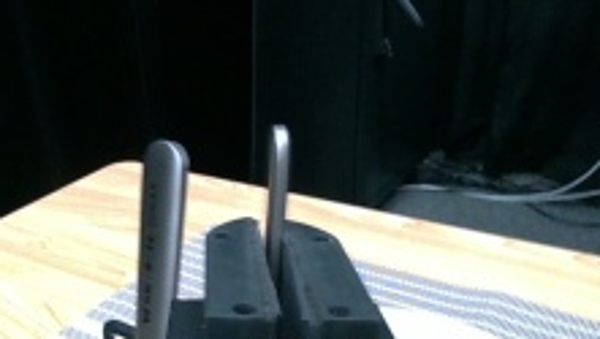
Measured from the camera, the closer of pixel column 547, row 277 and pixel column 357, row 180 is pixel column 547, row 277.
Seen from the camera, of pixel column 139, row 139 and pixel column 17, row 315 the further one is pixel column 139, row 139.
The camera's distance to pixel column 490, row 47 is greater than its distance to pixel column 555, row 240 by 0.31 metres.
Relative to the camera, pixel column 557, row 17 sits at a depth of 1.82 metres.
